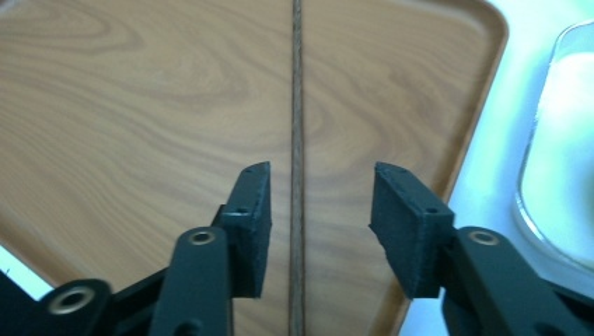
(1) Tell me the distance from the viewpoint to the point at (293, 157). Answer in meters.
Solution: 0.166
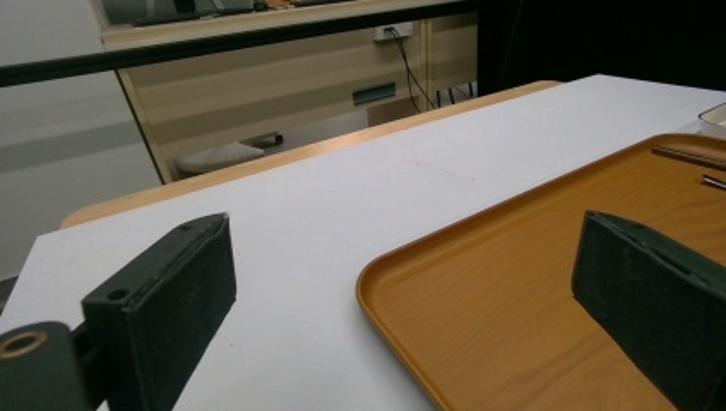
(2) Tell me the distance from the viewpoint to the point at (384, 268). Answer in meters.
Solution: 0.241
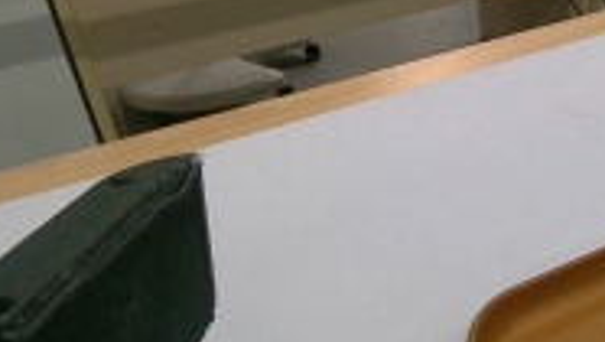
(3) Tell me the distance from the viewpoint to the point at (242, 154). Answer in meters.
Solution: 0.414
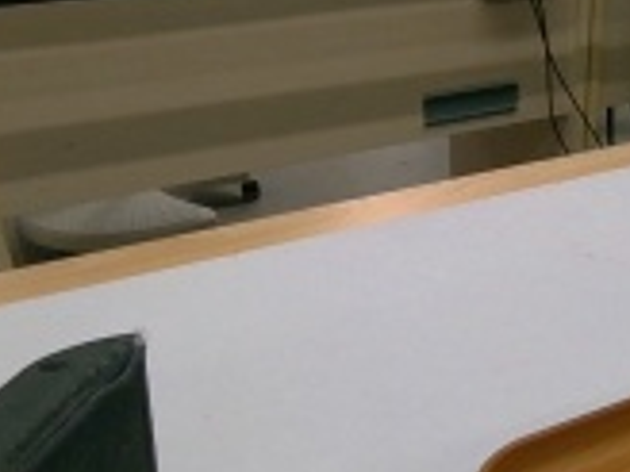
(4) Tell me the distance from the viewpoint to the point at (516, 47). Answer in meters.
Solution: 1.580
